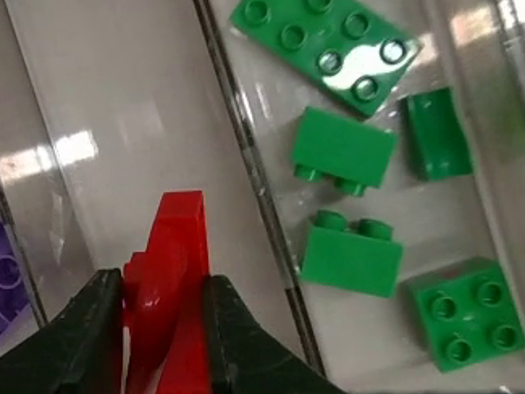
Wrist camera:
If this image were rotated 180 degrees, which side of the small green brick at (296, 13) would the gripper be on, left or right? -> Right.
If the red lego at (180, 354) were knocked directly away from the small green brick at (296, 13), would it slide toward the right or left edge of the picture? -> Left.
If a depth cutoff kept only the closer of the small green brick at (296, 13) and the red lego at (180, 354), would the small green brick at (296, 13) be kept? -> No.
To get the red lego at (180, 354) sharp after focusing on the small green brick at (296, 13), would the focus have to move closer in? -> Yes.
